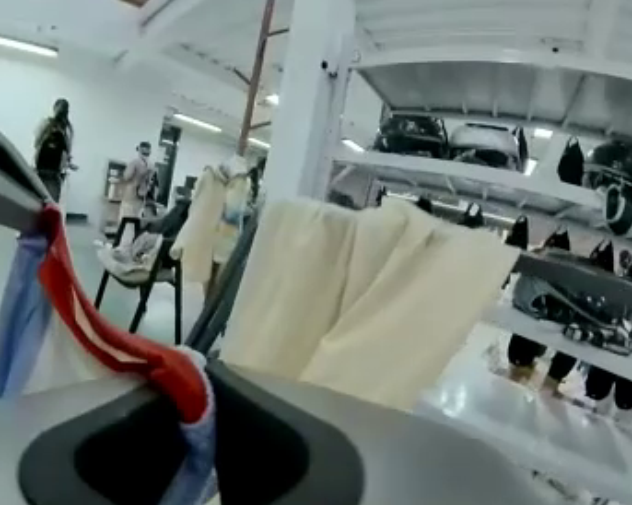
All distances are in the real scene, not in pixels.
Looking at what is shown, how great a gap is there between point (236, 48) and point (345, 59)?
2556mm

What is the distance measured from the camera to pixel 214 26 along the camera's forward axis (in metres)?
2.33

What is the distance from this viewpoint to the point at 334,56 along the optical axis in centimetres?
116.7

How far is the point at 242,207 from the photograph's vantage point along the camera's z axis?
972 millimetres

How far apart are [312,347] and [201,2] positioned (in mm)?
2597

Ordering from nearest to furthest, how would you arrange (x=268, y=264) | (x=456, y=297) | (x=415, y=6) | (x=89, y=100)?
(x=456, y=297) → (x=268, y=264) → (x=415, y=6) → (x=89, y=100)

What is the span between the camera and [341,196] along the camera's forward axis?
1.18 m

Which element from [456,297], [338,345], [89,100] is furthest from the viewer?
[89,100]

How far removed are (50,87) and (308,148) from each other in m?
4.04

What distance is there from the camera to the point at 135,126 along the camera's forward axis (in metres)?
3.53

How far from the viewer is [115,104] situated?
313.1 centimetres

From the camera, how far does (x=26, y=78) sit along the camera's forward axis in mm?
1939

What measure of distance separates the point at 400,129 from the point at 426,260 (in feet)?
3.20

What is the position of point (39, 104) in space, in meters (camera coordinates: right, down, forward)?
(-3.550, -2.047, 2.208)

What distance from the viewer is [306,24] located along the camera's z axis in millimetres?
1130

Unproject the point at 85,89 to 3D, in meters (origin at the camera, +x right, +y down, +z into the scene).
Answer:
(-3.127, -2.405, 2.685)

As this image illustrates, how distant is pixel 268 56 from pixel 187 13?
4.469 feet

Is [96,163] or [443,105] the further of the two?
[96,163]

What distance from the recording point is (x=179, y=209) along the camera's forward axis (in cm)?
133.7

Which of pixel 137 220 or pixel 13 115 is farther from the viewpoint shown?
pixel 13 115

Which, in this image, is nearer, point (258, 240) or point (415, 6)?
point (258, 240)

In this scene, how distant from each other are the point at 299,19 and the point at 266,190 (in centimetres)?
87.8

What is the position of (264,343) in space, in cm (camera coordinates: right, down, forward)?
(-6.4, 12.4, 37.4)
